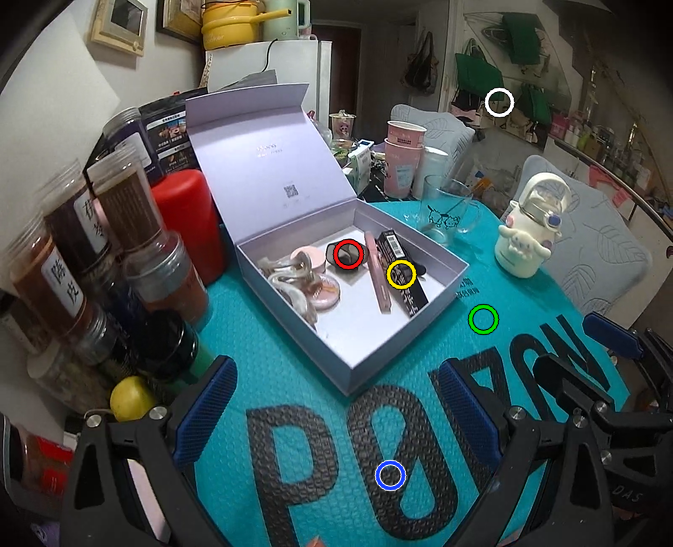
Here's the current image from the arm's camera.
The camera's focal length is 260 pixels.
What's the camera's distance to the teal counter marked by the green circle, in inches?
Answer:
12.6
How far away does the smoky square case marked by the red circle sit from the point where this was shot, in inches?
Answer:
13.8
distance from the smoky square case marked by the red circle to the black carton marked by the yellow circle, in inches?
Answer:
3.1
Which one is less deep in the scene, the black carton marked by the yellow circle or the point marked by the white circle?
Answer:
black carton marked by the yellow circle
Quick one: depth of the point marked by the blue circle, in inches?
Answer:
7.3
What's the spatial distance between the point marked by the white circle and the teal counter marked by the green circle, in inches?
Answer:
94.9
